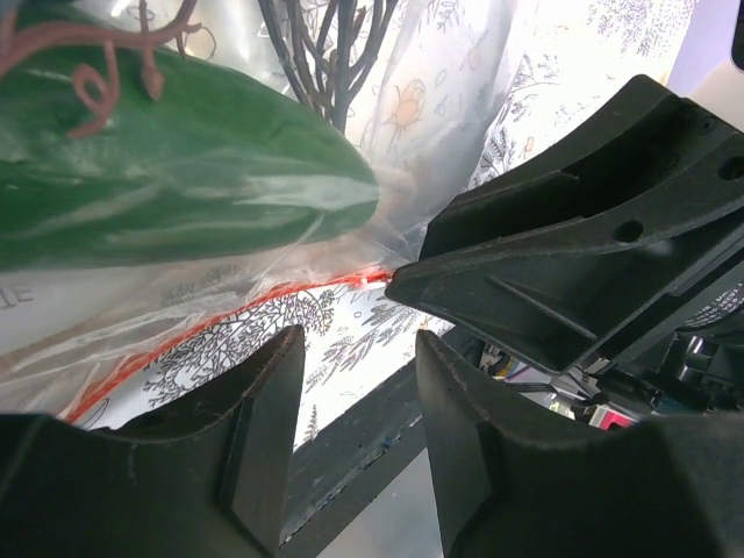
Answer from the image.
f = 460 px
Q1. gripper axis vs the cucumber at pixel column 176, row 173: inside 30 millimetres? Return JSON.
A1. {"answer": false}

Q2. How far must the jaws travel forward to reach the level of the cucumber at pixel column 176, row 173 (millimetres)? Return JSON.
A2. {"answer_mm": 10}

